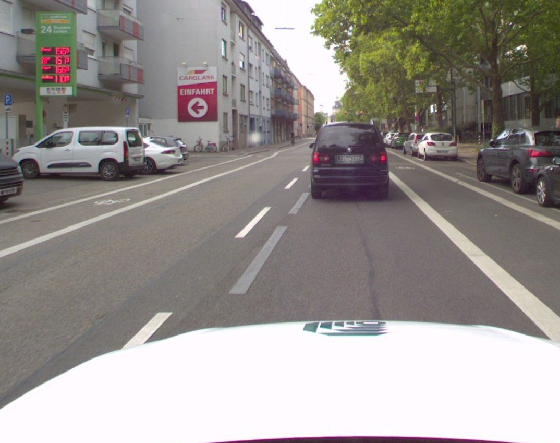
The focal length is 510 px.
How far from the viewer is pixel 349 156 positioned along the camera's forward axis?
10.3 meters

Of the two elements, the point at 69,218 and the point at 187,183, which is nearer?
the point at 69,218

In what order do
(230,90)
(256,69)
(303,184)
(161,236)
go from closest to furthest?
(161,236) < (303,184) < (230,90) < (256,69)

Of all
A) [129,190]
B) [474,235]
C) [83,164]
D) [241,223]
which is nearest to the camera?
[474,235]

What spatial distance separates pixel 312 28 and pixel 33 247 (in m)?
26.6

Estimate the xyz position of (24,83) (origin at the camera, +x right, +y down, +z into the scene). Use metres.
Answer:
(-11.55, -6.32, 23.89)

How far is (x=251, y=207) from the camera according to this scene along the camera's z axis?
10.4 meters

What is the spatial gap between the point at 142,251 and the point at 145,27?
114ft

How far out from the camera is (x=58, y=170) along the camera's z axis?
59.7 feet

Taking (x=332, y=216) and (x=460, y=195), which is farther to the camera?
(x=460, y=195)

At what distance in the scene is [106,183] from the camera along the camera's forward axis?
17.0 m

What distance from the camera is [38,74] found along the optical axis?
80.5ft

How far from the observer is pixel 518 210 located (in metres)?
9.34

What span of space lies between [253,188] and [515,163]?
22.6ft

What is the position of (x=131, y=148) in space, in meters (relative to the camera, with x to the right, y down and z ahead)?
(-5.09, -2.56, 18.12)

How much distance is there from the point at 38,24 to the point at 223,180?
1470cm

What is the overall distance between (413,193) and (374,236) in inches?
194

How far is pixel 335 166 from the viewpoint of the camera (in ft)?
34.1

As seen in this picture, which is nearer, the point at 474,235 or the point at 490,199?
the point at 474,235

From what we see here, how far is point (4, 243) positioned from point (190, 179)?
9718 millimetres

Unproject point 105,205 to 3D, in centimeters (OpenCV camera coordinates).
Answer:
(-387, -44, 1205)

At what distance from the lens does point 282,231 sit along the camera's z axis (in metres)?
7.88

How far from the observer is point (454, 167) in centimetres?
2026
